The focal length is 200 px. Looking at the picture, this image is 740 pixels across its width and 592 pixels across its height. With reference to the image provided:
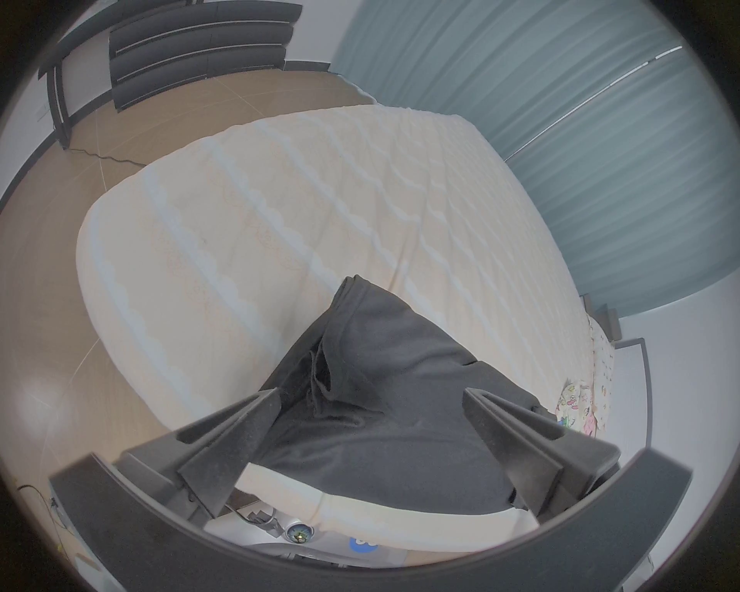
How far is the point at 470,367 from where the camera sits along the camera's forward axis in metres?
0.215

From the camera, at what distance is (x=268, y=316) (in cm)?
15.4

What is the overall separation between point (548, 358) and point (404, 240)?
51.0cm

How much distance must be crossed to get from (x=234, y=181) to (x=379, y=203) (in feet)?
0.584

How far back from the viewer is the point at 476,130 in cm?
81.3

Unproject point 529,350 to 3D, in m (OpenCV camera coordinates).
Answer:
(0.343, 0.117, 0.352)

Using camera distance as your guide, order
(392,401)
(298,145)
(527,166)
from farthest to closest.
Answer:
(527,166)
(298,145)
(392,401)

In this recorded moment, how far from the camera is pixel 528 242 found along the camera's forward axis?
1.779 ft

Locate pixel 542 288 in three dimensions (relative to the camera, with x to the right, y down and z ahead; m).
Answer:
(0.529, -0.022, 0.495)

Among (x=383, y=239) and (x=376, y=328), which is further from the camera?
(x=383, y=239)

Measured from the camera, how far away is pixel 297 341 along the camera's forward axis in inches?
6.28

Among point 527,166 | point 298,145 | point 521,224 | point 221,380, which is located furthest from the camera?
point 527,166

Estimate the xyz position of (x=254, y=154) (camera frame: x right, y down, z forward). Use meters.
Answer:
(-0.132, -0.163, 0.181)

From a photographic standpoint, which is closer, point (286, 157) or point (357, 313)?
point (357, 313)

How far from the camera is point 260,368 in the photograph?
140 mm

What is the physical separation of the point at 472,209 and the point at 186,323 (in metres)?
0.496

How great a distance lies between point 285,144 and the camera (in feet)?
0.670

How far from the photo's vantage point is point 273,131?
0.201 metres

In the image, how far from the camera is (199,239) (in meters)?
0.137

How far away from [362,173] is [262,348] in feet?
0.836

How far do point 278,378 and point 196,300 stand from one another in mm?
90

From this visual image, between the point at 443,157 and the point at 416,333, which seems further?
the point at 443,157
